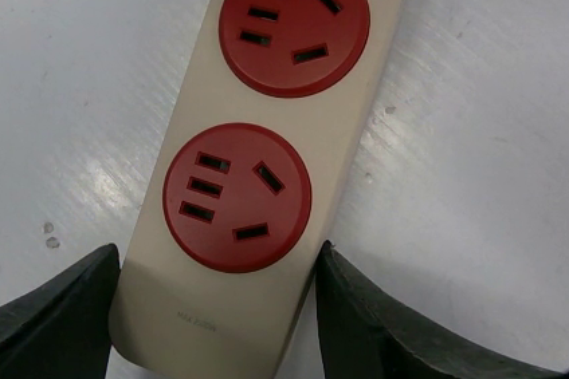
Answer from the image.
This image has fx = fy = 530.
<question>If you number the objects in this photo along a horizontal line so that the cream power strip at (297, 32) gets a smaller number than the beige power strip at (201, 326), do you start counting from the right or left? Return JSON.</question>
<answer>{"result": "right"}</answer>
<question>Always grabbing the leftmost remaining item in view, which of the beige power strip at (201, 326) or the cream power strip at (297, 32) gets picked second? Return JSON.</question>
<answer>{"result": "the cream power strip"}</answer>
